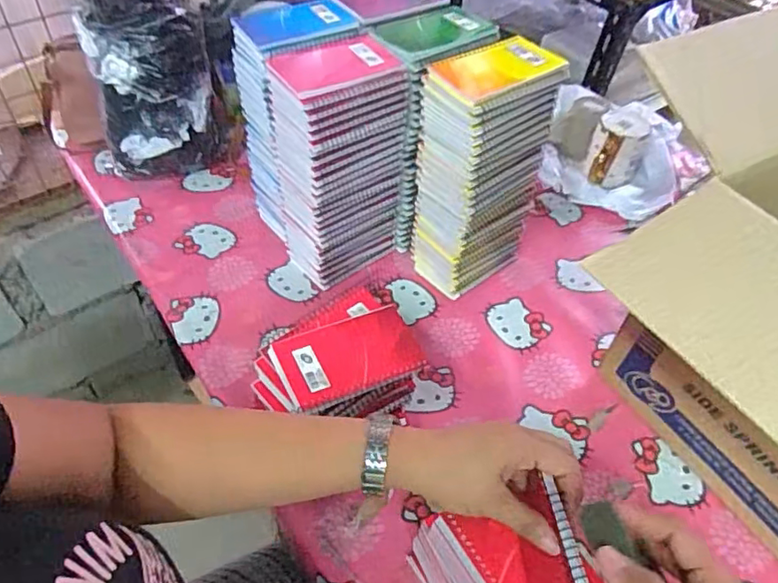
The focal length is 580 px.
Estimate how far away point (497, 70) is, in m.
0.631
